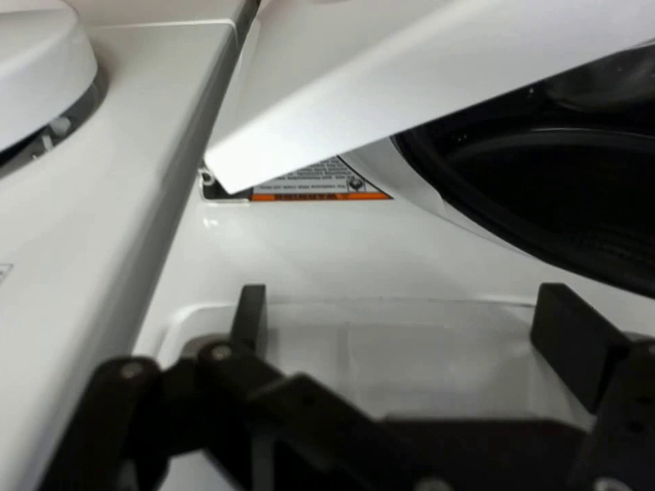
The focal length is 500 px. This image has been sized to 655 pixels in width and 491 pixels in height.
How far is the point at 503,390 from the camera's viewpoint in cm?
15.7

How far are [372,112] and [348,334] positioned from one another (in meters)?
0.077

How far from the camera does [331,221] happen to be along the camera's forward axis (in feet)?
0.746

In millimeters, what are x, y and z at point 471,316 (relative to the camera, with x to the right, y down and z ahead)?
(51, 25, 181)

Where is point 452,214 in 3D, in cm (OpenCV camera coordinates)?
(6.6, -1.7, 27.0)

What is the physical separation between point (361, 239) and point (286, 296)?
0.156 ft

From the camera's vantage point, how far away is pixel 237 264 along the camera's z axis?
20.3 cm

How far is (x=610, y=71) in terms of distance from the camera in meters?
0.306

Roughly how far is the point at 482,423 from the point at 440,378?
0.064 metres

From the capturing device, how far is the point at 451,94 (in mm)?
161

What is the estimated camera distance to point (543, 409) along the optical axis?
0.151m

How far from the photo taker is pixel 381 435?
8.1 centimetres

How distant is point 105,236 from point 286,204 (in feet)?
0.274

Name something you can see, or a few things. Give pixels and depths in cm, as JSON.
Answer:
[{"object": "white detergent dispenser", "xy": [398, 362], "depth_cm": 16.4}]

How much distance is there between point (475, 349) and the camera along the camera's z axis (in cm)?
16.9

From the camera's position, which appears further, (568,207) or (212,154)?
(568,207)

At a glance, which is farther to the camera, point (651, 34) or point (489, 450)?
point (651, 34)
